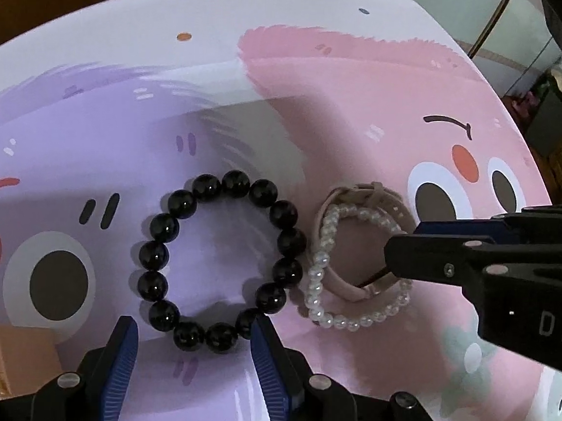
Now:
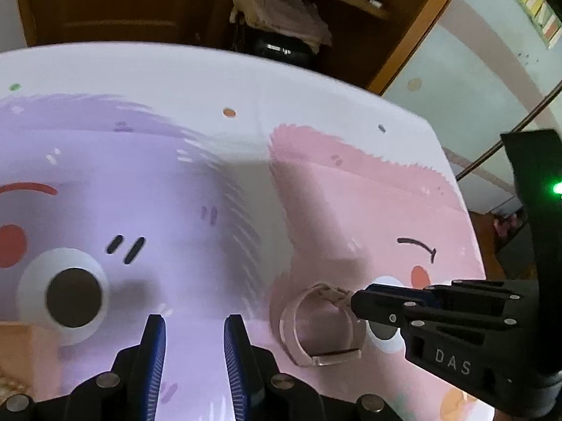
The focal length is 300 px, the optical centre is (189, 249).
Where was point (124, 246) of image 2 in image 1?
[98, 210]
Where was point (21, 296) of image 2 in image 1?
[7, 301]
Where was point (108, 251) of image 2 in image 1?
[82, 221]
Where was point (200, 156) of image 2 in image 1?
[162, 87]
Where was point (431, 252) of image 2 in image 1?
[465, 127]
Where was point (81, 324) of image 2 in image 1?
[73, 311]
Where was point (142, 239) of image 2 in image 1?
[116, 196]
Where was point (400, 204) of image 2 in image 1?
[413, 81]
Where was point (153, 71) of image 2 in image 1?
[93, 30]
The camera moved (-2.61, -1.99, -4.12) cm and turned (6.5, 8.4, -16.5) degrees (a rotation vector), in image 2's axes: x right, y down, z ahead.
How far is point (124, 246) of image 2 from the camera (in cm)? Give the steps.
In image 1: (98, 210)
Lens distortion: small
Corrected for the turn = (98, 210) rotated by (-6.5, -8.4, 16.5) degrees = (60, 211)
Disparity in x = 60 - 124 = -64 px
Pixels from centre = 60 - 189 = -129 px
Depth = (focal length × move right - pixels from centre × move ahead) / disparity = (300 × (-2.61) - (-129) × (-4.12)) / (-64) = (-783 - 531.48) / (-64) = -1314.48 / (-64) = 20.5 cm
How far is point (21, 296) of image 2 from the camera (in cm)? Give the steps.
In image 1: (7, 301)
Lens distortion: too large to triangulate
Estimated depth ≈ 17.8 cm
